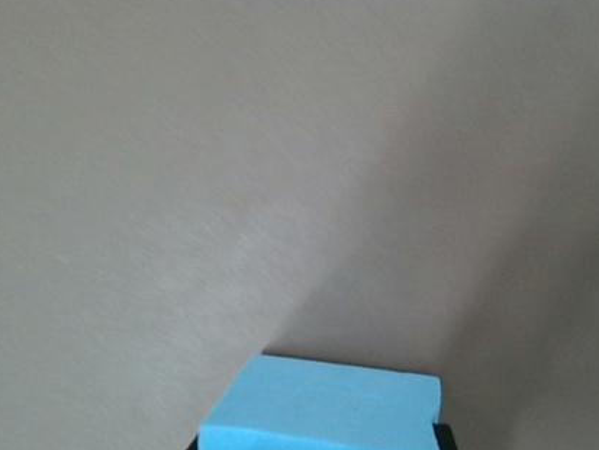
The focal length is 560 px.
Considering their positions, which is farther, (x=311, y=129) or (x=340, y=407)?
(x=311, y=129)

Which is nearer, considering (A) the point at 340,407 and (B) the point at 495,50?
(A) the point at 340,407

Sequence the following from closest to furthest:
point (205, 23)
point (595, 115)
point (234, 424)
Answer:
point (234, 424)
point (595, 115)
point (205, 23)

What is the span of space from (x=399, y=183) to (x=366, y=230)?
0.018 metres

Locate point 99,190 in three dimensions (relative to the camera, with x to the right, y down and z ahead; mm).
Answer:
(-67, -11, 198)

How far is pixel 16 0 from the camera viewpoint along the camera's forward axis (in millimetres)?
203

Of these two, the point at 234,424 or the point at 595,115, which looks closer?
the point at 234,424

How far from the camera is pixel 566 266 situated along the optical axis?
0.551ft

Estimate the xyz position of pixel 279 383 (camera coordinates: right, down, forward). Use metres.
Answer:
(-0.006, 0.046, 0.161)

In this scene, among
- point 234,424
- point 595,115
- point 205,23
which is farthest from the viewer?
point 205,23

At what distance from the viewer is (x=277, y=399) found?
149 millimetres

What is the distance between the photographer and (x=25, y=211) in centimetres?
20.4

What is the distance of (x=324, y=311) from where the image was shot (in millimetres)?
183

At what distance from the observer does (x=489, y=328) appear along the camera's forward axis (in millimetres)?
173

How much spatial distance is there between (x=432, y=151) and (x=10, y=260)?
149 mm

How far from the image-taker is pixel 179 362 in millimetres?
193

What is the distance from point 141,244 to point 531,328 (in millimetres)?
131

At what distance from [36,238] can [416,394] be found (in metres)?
0.138

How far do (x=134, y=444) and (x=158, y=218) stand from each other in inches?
3.09

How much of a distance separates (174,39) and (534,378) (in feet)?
0.527

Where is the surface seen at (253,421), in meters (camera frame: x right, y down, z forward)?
(-0.011, 0.047, 0.135)

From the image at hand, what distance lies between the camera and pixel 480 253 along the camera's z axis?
0.568 ft

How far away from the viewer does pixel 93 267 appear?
7.84 inches
